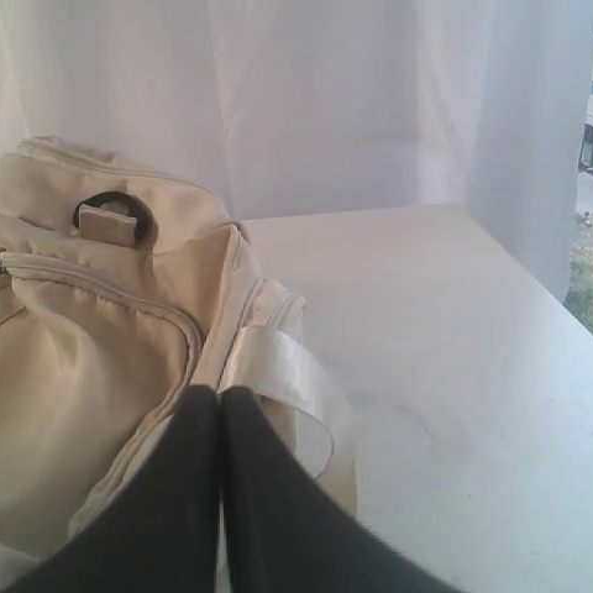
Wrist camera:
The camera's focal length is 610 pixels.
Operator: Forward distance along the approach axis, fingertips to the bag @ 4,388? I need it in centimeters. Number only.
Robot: 23.6
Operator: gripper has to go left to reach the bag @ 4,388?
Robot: Yes.
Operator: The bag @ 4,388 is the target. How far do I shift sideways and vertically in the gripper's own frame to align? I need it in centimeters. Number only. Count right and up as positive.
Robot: -13.0, -13.0
